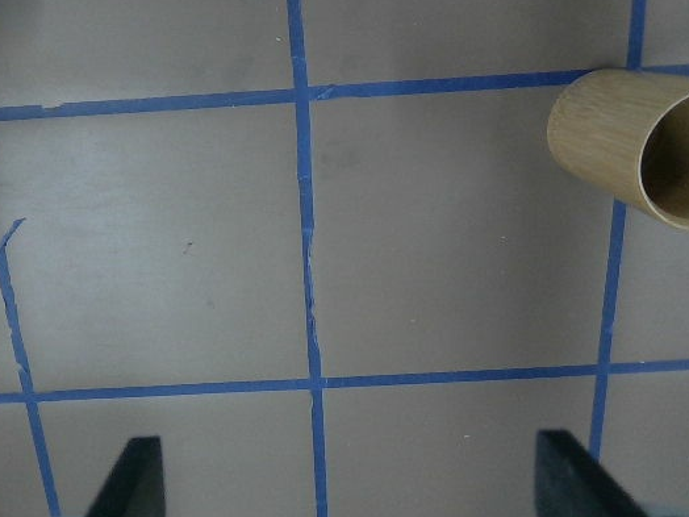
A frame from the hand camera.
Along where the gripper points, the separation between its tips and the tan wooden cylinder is 18cm.
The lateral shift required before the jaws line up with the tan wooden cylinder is 17cm to the right.
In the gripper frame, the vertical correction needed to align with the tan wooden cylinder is 9cm up.
